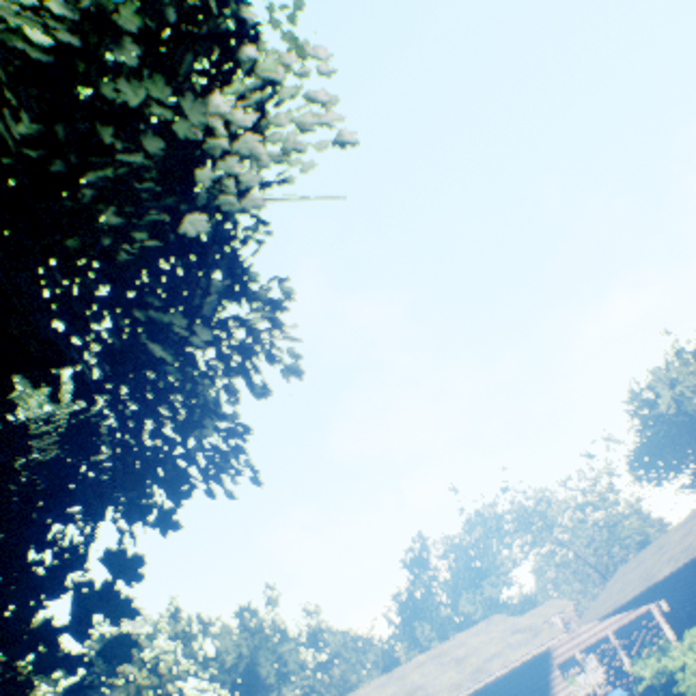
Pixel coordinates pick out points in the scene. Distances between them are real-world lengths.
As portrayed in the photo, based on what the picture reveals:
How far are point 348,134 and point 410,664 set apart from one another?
22.6 metres

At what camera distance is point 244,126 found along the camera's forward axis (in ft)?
35.7

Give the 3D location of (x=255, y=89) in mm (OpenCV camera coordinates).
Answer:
(-1178, -3617, 11215)

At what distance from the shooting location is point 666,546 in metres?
31.8

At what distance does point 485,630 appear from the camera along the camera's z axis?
26.3 meters

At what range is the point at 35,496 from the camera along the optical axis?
43.5ft

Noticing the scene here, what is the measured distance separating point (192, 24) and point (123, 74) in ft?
6.46

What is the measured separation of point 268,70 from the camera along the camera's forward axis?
37.0 ft

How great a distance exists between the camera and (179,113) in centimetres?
1106

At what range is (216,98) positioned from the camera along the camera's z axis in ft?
36.6

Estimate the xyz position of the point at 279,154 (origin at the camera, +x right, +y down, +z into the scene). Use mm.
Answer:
(-828, -2608, 10633)

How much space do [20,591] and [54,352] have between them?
4.33m

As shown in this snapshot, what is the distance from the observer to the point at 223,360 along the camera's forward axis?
39.1 feet

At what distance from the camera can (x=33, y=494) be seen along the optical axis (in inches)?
522

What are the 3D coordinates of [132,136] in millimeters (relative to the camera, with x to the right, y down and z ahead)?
(-2867, -2838, 11182)
